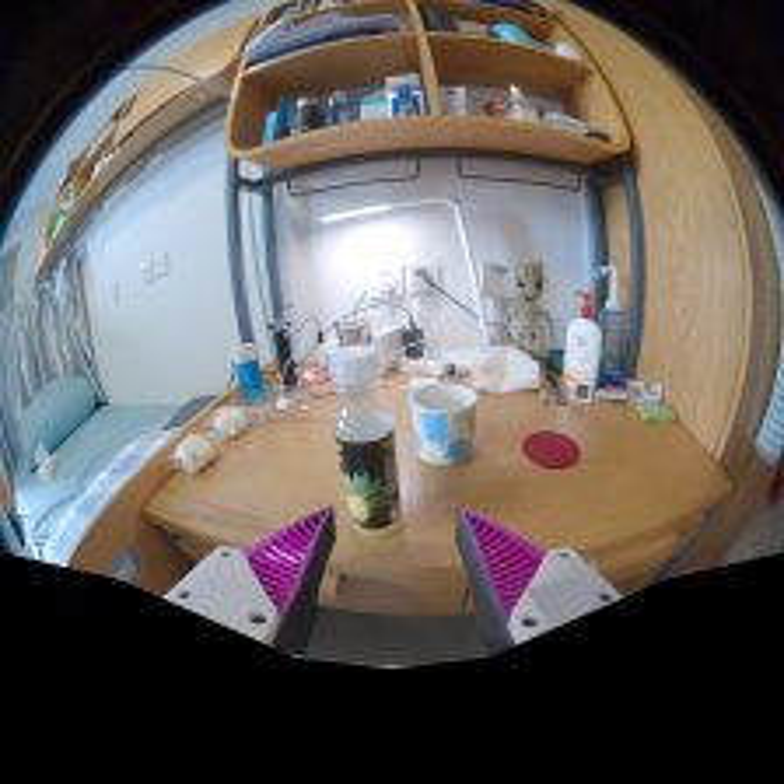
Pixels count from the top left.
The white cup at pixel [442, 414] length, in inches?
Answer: about 4.1 in
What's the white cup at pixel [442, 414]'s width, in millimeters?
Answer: about 74 mm
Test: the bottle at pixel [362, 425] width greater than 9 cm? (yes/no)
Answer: no
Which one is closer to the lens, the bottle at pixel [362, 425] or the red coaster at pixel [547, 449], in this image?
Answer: the bottle
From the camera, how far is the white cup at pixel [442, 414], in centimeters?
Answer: about 35.2 cm
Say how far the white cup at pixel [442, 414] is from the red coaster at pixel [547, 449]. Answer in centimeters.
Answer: about 18.9 cm
